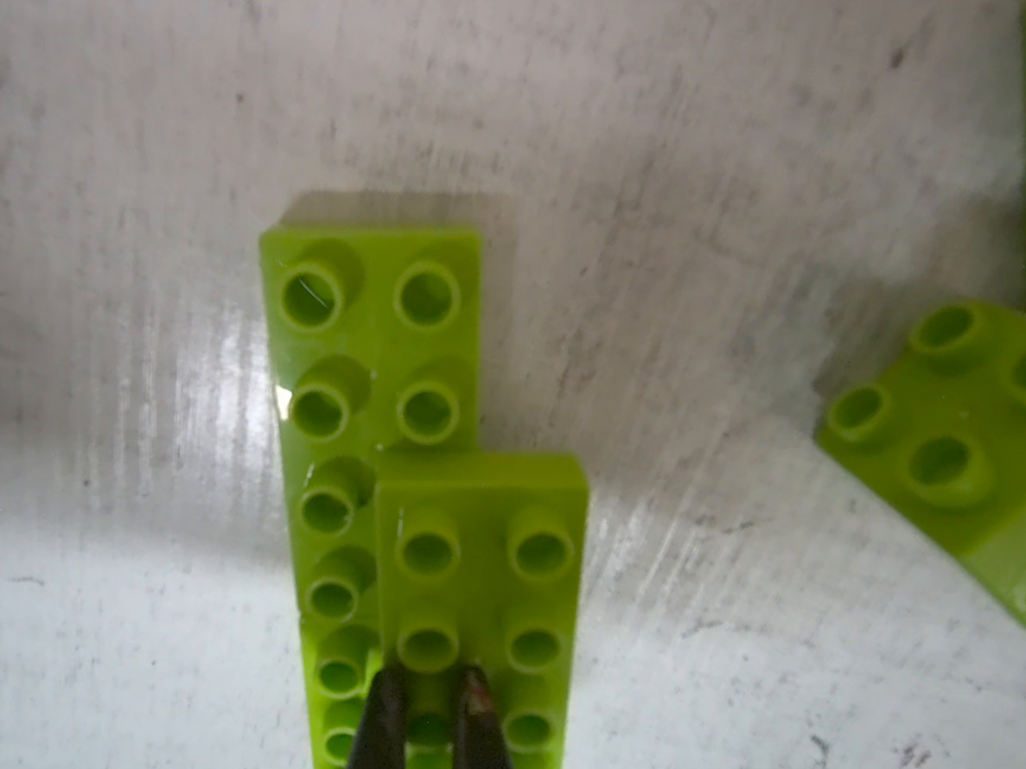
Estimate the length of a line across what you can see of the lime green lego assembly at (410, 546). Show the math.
Physical size ≈ 4.9 cm
Edges: (292, 559), (584, 529)
Size in the image = √((584 - 292)² + (559 - 529)²) = 294 px
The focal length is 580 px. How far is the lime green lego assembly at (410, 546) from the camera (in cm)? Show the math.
Distance from the camera = focal length · physical size / size in the image = 580 · 4.9 / 294 = 9.7 cm
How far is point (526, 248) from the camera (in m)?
0.095
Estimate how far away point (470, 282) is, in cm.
8.6
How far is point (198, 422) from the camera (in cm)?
10.3
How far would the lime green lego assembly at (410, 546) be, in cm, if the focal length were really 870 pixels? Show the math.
Distance from the camera = focal length · physical size / size in the image = 870 · 4.9 / 294 = 14.5 cm
